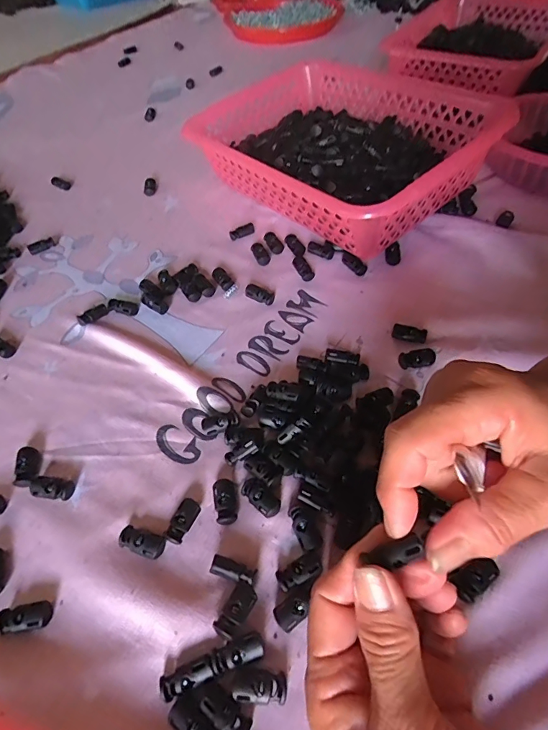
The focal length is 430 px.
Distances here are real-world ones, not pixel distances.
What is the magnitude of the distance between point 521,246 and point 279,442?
11.90 inches

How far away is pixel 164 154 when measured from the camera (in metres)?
0.570

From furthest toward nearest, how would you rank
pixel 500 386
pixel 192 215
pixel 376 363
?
pixel 192 215
pixel 376 363
pixel 500 386

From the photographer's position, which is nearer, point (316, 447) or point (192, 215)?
point (316, 447)

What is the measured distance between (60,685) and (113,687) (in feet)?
0.091

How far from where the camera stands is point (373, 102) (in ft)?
1.616

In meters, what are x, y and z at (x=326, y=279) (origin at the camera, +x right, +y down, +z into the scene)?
(0.050, -0.083, 0.414)

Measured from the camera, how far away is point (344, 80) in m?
0.502

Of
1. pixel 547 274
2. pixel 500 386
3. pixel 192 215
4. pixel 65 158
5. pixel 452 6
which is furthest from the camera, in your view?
pixel 452 6

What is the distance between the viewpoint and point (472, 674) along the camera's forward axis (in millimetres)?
221

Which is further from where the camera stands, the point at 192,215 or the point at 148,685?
the point at 192,215

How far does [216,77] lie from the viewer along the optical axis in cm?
76.2

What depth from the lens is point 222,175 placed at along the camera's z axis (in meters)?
0.507

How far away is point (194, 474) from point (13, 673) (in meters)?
0.139

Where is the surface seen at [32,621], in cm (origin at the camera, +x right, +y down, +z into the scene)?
(-13.6, 14.5, 24.2)

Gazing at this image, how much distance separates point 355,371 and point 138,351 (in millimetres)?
184

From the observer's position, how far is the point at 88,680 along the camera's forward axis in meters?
0.225

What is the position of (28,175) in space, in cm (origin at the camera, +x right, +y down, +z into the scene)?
(-32.4, -25.0, 56.5)

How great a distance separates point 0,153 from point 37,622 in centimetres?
63.1

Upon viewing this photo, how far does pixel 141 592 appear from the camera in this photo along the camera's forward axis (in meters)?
0.249

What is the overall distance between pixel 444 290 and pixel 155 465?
0.289m

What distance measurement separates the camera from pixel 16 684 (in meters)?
0.221

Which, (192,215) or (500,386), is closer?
(500,386)
